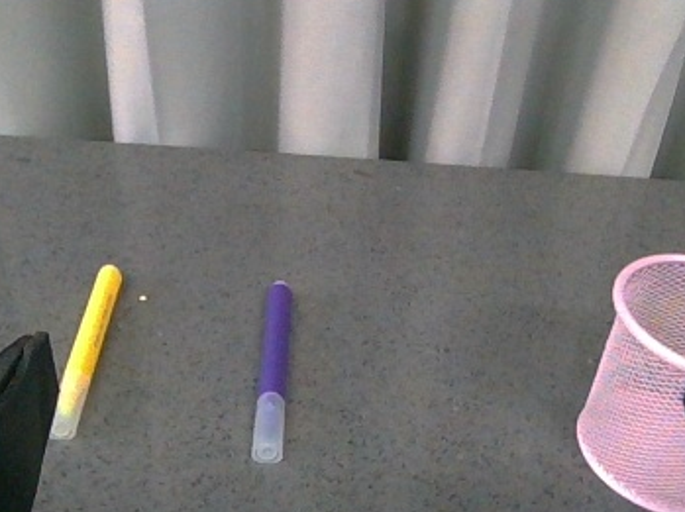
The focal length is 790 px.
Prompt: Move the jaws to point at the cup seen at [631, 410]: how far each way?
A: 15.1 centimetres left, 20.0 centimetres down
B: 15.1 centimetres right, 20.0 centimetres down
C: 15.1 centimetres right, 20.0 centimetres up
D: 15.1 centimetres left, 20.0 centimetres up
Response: B

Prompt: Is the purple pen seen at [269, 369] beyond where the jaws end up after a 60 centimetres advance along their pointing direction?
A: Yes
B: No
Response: B

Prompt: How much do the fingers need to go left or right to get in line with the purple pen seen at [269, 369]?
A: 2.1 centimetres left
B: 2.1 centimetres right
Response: A

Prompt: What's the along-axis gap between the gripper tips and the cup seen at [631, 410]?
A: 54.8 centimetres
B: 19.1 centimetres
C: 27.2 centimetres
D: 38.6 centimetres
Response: B

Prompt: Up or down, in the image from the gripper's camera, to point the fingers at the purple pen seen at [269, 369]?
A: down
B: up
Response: A

